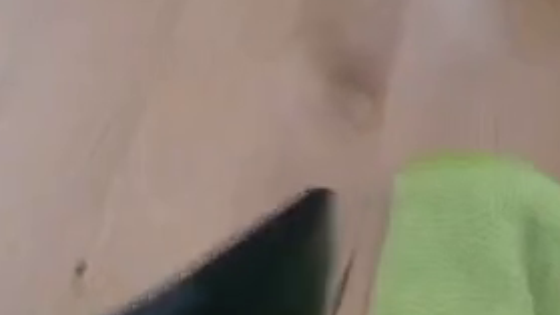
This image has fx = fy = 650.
- Estimate depth: point 195,23. In cm, please. Reply in plain English.
- The camera sees point 195,23 at a depth of 29.6 centimeters.
- Depth to point 414,239, please. In cm, please. Reply in plain English.
- The estimated depth of point 414,239 from the camera is 24.0 centimeters.
- Measure point 63,151 to point 195,23, straight line. In cm, please. Reply in plain English.
- The direct distance between point 63,151 and point 195,23 works out to 7.8 centimeters.
- Looking at this photo, what's the depth of point 316,263? In cm, please. Reply in plain English.
- Point 316,263 appears at a camera distance of 9.7 centimeters.
- Please give distance of point 414,239 from point 370,203. In cm, please. Reply in plain English.
- The direct distance between point 414,239 and point 370,203 works out to 2.4 centimeters.
- Give me the depth of point 137,57. In cm, please. Reply in plain English.
- The depth of point 137,57 is 28.7 centimeters.
- Less than 70 centimeters between the lens and point 296,53? Yes or no?
- yes
- Is point 63,151 nearer than 10 centimeters to the camera or not? Yes or no?
- no
